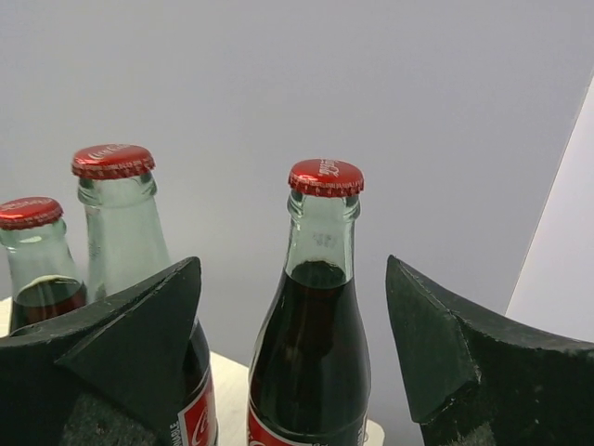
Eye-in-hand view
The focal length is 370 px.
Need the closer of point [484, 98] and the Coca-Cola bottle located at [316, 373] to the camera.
The Coca-Cola bottle located at [316, 373], it seems.
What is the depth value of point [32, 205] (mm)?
Estimated at 180 millimeters.
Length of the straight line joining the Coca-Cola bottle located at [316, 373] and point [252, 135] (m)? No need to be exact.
About 0.32 meters apart.
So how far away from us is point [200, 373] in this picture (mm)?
That's 177 millimeters.
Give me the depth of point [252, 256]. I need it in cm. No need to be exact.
Roughly 49 centimeters from the viewpoint.
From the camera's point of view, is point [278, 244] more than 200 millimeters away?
Yes
